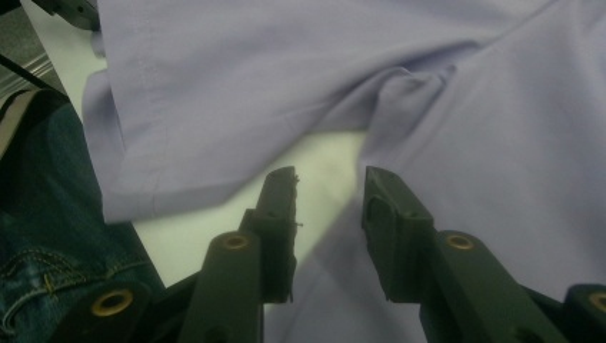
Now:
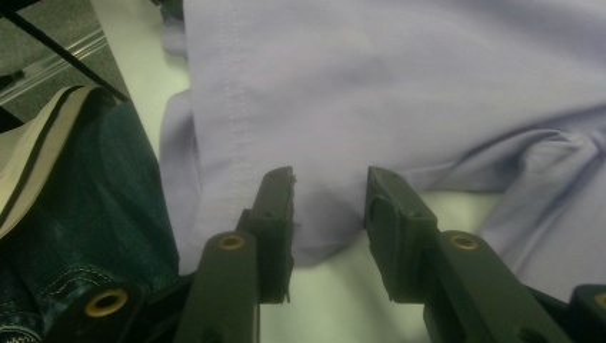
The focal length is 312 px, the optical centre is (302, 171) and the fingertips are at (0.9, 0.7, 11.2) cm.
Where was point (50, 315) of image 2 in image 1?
[2, 294]
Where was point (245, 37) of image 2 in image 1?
[155, 19]
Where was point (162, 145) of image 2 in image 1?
[85, 114]
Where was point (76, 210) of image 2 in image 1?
[26, 203]
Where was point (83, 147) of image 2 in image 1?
[31, 145]
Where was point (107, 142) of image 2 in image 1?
[55, 138]
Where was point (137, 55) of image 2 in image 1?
[72, 58]
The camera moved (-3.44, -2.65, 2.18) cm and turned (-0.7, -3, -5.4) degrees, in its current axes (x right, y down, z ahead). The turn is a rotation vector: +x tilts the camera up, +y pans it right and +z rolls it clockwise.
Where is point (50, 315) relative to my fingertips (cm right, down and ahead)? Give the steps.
Match in image 1: (2, 294)
Lens distortion: small
Corrected for the turn = (2, 294) rotated by (0.7, 3, 5.4) degrees = (24, 257)
Disparity in y = 257 - 315 = -58 px
Pixels from centre = 257 - 171 = 86 px
Depth = (focal length * move down - pixels from centre * move ahead) / disparity = (312 * (-2.65) - 86 * 2.18) / (-58) = (-826.8 - 187.48) / (-58) = -1014.28 / (-58) = 17.5 cm
Right of the camera ~ -14.3 cm
Down from the camera ~ 8.1 cm
Offset = (right, down, depth) - fingertips = (-14.3, 8.1, 17.5) - (0.9, 0.7, 11.2) = (-15.2, 7.4, 6.3) cm
Between the fingers? no
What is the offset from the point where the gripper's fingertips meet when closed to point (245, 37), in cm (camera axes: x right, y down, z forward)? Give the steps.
Match in image 1: (155, 19)
Lens distortion: small
Corrected for the turn = (155, 19) rotated by (0.7, 3, 5.4) degrees = (188, 5)
Disparity in x = 188 - 245 = -57 px
Pixels from centre = 188 - 302 = -114 px
Depth = (focal length * move right - pixels from centre * move ahead) / disparity = (312 * (-3.44) - (-114) * 2.18) / (-57) = (-1073.28 - (-248.52)) / (-57) = -824.76 / (-57) = 14.5 cm
Right of the camera = (x - centre x) * depth / focal length = (245 - 302) * 14.5 / 312 = -2.6 cm
Down from the camera = (y - centre y) * depth / focal length = (37 - 171) * 14.5 / 312 = -6.2 cm
Offset = (right, down, depth) - fingertips = (-2.6, -6.2, 14.5) - (0.9, 0.7, 11.2) = (-3.5, -6.9, 3.3) cm
Between the fingers? no
